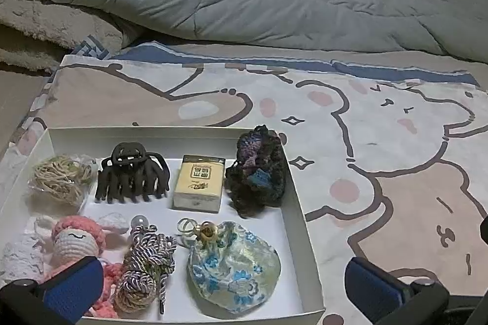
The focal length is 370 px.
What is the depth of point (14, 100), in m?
0.601
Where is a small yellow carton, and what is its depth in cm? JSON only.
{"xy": [201, 181], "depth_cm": 42.6}
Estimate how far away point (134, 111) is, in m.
0.580
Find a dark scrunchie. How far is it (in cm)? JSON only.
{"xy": [259, 171], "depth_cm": 41.3}
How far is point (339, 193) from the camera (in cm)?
46.0
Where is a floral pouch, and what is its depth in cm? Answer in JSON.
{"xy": [231, 270], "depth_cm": 33.2}
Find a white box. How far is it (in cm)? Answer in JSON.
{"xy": [170, 324], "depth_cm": 27.6}
